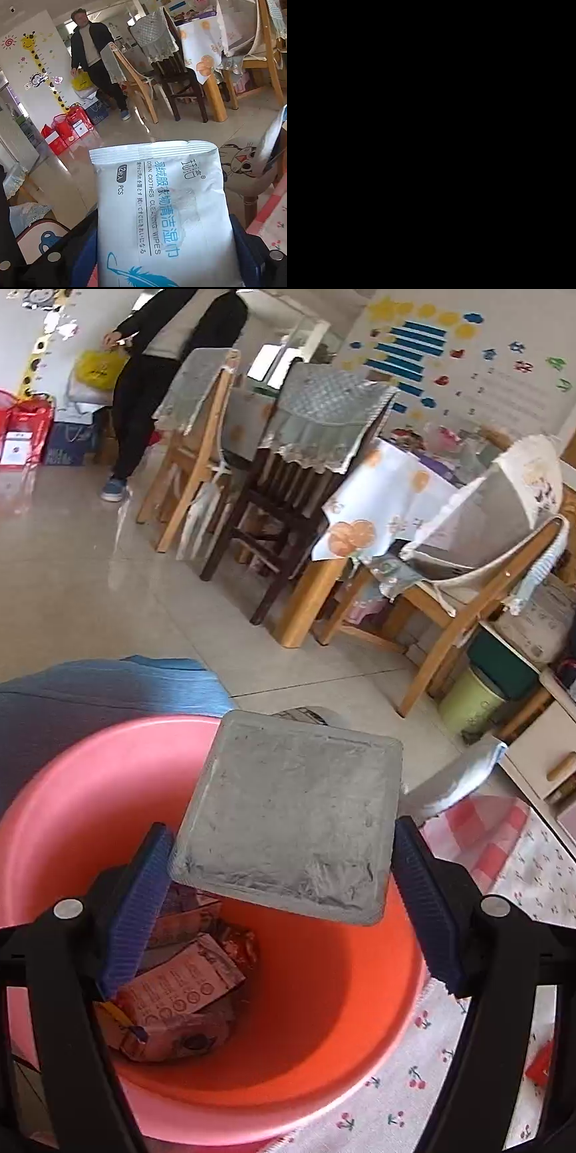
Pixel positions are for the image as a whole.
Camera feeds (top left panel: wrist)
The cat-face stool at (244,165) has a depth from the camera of 22 in.
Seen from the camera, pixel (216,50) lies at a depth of 42 in.
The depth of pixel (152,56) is 52 in.
